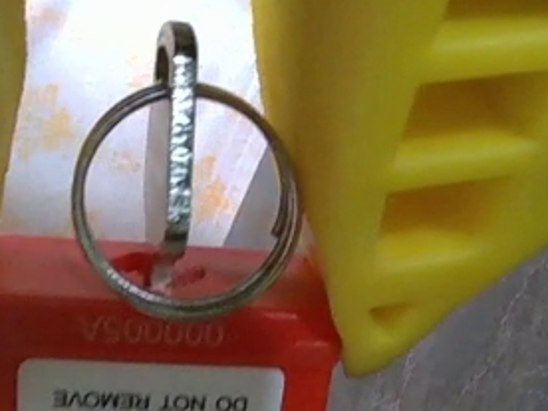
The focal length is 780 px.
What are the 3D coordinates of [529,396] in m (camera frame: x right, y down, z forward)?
(0.072, 0.054, 0.225)

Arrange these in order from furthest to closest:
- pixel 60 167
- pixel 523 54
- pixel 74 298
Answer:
pixel 60 167 → pixel 74 298 → pixel 523 54

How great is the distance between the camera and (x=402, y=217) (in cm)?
6.9

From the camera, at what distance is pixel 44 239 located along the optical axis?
0.08 meters

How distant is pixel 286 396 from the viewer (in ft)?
0.26

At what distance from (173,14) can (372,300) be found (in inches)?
20.70

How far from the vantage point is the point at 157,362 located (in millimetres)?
76

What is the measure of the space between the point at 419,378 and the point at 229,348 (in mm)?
213

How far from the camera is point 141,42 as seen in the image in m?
0.56

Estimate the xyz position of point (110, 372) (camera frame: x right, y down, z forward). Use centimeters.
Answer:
(-1.6, 1.6, 7.6)

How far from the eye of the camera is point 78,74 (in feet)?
1.82

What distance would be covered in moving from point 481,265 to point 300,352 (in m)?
0.02

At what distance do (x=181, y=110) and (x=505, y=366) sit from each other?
0.19m

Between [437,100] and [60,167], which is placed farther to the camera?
[60,167]

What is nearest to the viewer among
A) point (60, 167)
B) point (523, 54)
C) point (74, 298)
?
point (523, 54)

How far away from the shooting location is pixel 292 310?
0.08 meters

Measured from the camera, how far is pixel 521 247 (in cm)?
6.9

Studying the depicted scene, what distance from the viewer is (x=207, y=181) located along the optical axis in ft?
1.91

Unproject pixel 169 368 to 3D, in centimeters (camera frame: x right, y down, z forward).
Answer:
(-1.0, 1.6, 7.7)

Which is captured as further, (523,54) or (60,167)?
(60,167)
